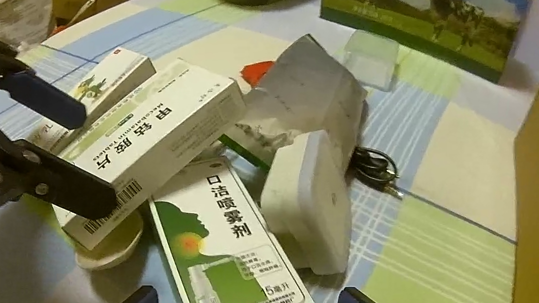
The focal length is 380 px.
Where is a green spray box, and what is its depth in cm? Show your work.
Pixel: (230, 252)
Edges: (168, 279), (275, 238)
Apparent span = √((275 - 168)² + (279 - 238)²) = 115 px
Actual span ≈ 5.6 cm
Distance from the camera = focal length × actual span / apparent span = 380 × 5.6 / 115 = 18.5 cm
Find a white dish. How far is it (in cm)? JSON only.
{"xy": [109, 250], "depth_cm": 19.4}
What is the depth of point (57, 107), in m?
0.199
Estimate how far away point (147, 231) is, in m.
0.222
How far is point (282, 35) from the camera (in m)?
0.435
